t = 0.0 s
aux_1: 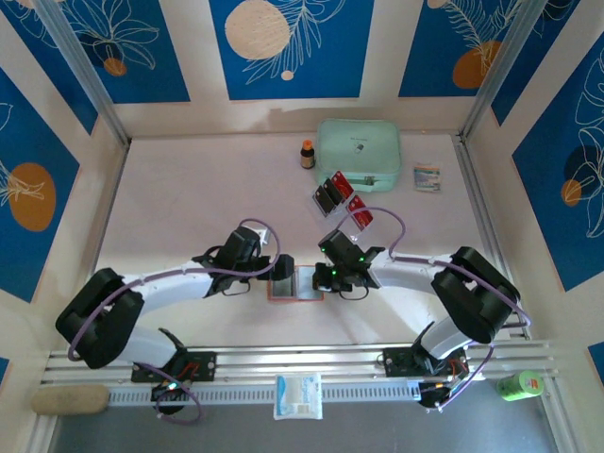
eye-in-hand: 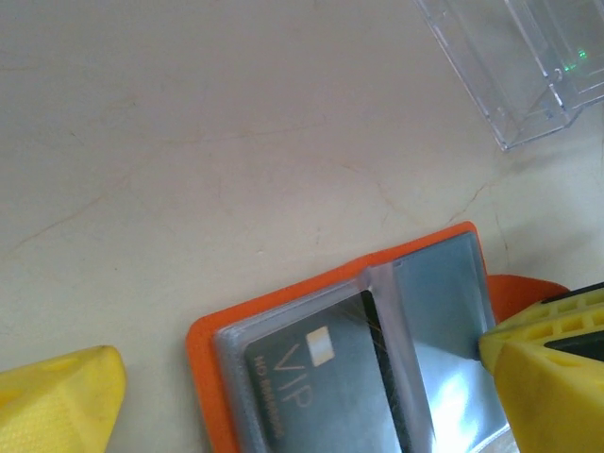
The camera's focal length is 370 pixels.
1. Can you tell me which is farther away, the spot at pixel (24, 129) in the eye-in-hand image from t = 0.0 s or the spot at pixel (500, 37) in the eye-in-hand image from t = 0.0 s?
the spot at pixel (500, 37) in the eye-in-hand image from t = 0.0 s
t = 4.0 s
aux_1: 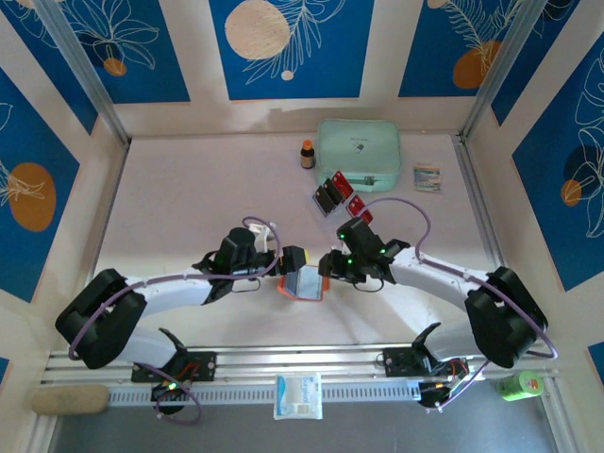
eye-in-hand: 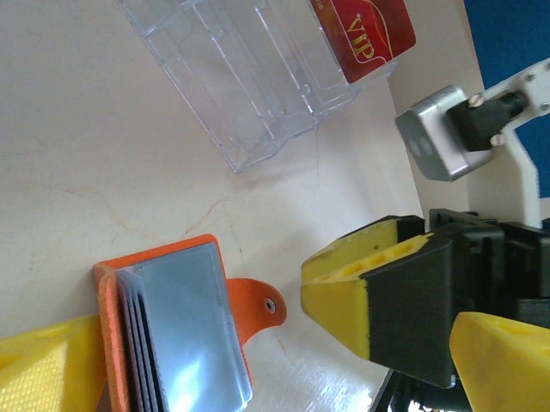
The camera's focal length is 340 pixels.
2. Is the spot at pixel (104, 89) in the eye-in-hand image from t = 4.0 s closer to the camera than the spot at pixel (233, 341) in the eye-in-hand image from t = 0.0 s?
nope
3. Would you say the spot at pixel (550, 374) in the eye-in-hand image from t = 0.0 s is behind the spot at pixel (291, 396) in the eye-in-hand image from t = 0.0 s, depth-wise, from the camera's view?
nope
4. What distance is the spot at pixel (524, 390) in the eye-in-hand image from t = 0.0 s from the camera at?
about 0.082 metres
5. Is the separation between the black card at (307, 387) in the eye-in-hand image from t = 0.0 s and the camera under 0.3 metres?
yep
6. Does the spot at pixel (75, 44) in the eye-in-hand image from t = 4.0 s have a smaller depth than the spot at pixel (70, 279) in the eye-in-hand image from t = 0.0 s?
nope
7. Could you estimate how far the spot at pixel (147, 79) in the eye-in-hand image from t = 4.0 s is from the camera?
about 0.189 metres
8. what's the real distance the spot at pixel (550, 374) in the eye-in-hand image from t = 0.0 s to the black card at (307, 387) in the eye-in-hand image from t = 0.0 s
about 0.072 metres
